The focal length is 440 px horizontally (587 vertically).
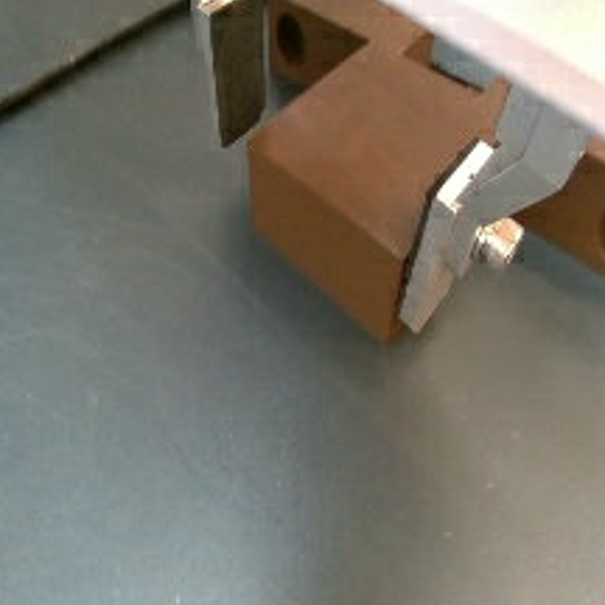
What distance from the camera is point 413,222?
122mm

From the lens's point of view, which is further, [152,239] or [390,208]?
[152,239]

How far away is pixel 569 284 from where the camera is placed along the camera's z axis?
0.500 ft

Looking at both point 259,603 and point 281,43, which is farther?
point 281,43

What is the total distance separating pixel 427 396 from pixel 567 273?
0.068m

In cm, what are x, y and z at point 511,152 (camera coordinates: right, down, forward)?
(4.6, -2.5, 9.7)

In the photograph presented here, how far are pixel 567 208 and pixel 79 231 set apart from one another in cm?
17.6

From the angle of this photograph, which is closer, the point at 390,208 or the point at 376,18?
the point at 390,208

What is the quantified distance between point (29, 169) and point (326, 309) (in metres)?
0.135

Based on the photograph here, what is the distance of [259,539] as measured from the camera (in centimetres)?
10.9

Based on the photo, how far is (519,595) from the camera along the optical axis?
0.342ft

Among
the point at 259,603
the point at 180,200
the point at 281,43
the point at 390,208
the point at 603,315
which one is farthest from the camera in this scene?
the point at 281,43

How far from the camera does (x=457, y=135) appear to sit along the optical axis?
142 millimetres

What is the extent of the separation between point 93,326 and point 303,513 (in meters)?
0.081

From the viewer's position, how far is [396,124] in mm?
145

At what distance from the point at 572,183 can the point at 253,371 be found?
0.116 metres

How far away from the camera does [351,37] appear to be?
7.12 inches

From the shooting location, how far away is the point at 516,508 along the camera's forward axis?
0.114 m

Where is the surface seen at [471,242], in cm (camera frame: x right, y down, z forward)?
(4.4, -1.2, 11.3)

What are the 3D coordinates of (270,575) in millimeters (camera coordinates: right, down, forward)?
(-8, 49, 105)

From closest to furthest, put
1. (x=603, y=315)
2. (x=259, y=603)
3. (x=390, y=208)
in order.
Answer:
(x=259, y=603) < (x=390, y=208) < (x=603, y=315)

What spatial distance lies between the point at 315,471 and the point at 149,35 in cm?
21.0

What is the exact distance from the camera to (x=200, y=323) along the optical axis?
0.142m
